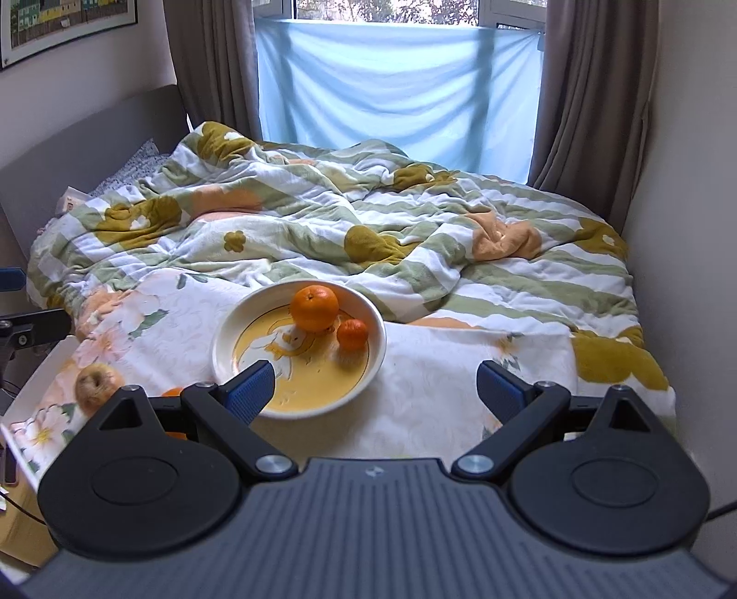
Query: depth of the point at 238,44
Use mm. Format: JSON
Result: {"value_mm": 1136}
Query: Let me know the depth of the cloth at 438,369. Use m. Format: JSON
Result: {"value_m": 0.372}
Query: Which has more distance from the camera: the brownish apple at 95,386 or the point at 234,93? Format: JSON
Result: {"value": "point at 234,93"}
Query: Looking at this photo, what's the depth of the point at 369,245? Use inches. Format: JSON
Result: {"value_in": 31.2}
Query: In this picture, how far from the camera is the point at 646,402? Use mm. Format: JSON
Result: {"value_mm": 390}
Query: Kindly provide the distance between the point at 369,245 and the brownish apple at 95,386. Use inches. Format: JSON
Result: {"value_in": 24.9}
